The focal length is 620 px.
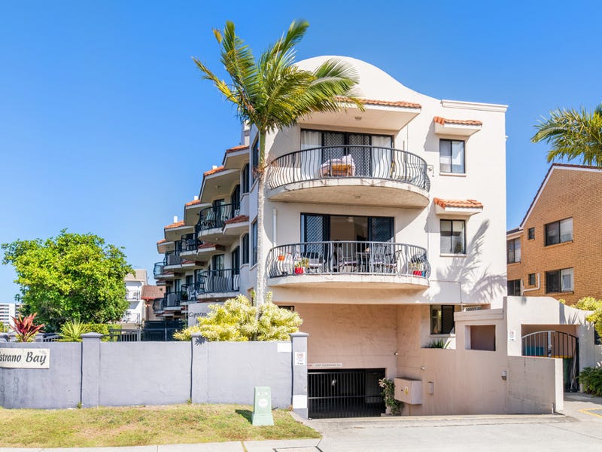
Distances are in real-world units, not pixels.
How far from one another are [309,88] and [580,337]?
1112 centimetres

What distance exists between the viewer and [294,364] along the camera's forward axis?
15625mm

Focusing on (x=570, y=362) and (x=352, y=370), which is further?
(x=352, y=370)

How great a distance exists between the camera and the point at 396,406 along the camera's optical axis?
79.1 ft

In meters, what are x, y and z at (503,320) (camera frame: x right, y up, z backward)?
(5.71, -2.67, -17.59)

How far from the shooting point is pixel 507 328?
1734 centimetres

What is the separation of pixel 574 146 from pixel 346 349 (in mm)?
10796

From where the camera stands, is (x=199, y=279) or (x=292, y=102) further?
(x=199, y=279)

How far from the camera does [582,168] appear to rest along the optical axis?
2956 centimetres

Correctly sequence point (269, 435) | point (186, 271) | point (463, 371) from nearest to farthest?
point (269, 435), point (463, 371), point (186, 271)

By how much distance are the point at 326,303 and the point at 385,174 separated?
4967 millimetres

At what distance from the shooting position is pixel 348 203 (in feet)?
72.4

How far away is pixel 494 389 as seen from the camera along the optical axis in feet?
58.3

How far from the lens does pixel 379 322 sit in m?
24.5

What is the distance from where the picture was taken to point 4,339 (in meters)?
17.9

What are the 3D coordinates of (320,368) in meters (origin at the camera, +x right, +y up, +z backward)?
(0.75, -5.39, -23.53)

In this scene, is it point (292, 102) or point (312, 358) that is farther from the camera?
point (312, 358)

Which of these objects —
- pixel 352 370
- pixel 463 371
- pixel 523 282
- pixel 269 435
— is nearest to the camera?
pixel 269 435

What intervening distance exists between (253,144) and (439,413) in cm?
1189

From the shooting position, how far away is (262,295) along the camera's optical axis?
18.6 m

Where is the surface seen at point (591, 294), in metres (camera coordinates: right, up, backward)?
(13.16, -3.08, -28.16)

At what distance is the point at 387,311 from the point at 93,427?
14211 mm

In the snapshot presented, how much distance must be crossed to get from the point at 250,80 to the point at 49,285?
1878cm
